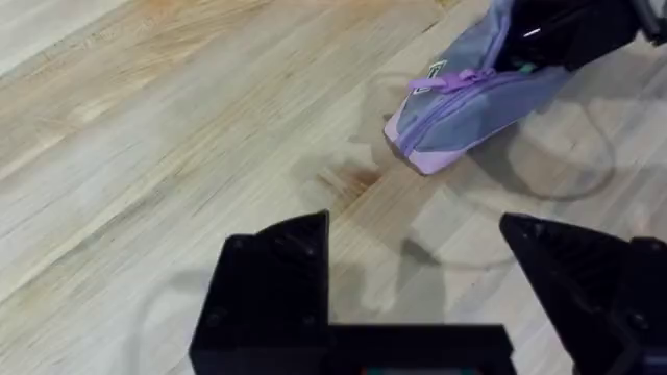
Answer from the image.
**Question:** What's the camera's distance to the bag @ <469, 99> in mm? Format: JSON
**Answer:** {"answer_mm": 319}

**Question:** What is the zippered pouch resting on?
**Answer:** The pouch is resting on a light wood-grain surface.

**Question:** Under 900 millimeters from the camera, the surface at <267, 47>? Format: JSON
**Answer:** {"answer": true}

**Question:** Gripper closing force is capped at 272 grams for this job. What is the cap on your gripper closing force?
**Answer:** 272 grams

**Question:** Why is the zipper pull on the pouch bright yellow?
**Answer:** It isn't yellow; it's purple.

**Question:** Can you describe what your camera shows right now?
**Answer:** I see a light wood-grain surface with a grey and purple zippered pouch near the top right. A black object is at the pouch's opening, and my two black gripper fingers show along the bottom edge. Much of the surface is bare, with some shadows on it.

